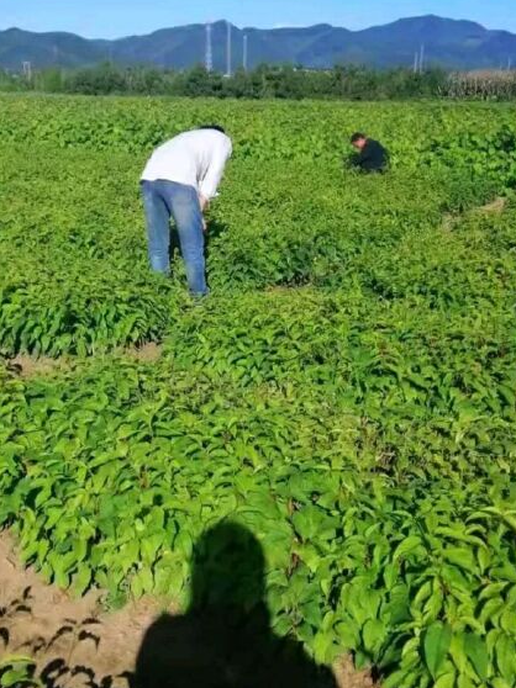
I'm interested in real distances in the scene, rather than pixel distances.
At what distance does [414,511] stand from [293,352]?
2.53m

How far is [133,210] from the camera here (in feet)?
37.6

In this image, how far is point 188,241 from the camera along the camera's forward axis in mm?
8109

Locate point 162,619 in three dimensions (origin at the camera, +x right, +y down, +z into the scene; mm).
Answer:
(-462, 1334, 3878)

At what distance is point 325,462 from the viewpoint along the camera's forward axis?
3987 mm

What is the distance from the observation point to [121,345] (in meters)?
7.24

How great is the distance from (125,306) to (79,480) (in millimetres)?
3296

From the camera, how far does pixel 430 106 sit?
28286 millimetres

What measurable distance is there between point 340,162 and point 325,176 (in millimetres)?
4627

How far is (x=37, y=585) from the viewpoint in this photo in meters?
4.22

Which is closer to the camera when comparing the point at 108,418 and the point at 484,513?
the point at 484,513

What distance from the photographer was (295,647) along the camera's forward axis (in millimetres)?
3437

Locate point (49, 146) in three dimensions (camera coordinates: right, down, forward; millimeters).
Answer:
(-5906, -5591, 23715)

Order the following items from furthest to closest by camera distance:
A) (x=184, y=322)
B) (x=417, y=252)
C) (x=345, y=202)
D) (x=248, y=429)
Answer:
1. (x=345, y=202)
2. (x=417, y=252)
3. (x=184, y=322)
4. (x=248, y=429)

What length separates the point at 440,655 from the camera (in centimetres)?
294

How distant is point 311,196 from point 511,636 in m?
10.3

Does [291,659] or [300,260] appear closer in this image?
[291,659]

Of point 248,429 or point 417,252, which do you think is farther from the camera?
point 417,252

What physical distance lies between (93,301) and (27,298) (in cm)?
55

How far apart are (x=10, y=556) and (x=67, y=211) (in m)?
7.02

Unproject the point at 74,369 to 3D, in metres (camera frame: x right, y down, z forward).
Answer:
(-1.24, 0.17, 5.54)

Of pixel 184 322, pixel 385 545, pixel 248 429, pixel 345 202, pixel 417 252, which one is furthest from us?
pixel 345 202

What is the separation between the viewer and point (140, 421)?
4478mm
